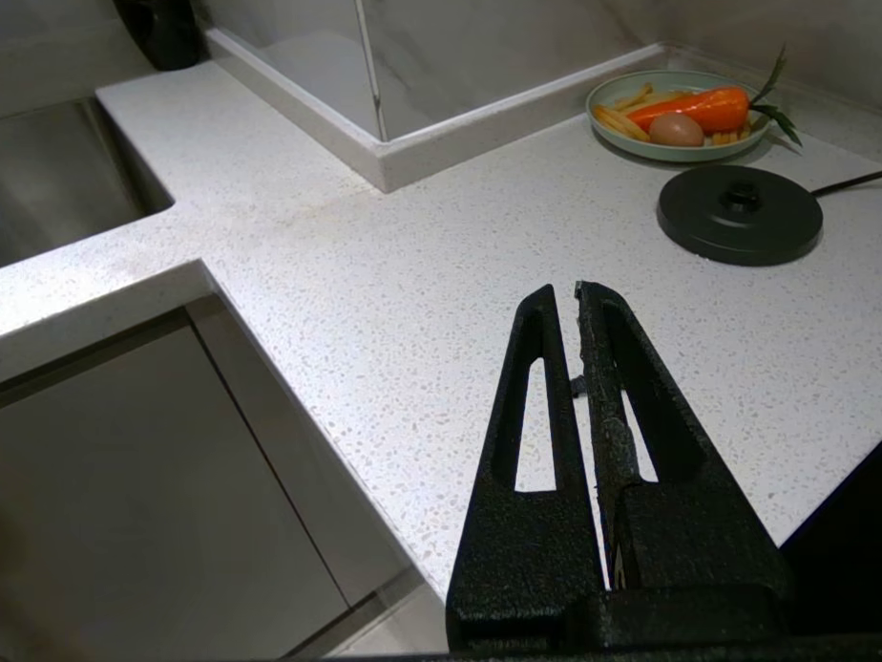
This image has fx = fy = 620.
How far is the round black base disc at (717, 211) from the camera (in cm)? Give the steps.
Actual size ≈ 13.8 cm
Endpoints: (659, 202), (821, 229)
Size in the image = √((821 - 659)² + (229 - 202)²) = 164 px
Depth = focal length · actual size / size in the image = 620 · 13.8 / 164 = 52.2 cm
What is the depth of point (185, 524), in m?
0.709
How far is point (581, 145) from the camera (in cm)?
66.8
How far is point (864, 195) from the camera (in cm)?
58.1
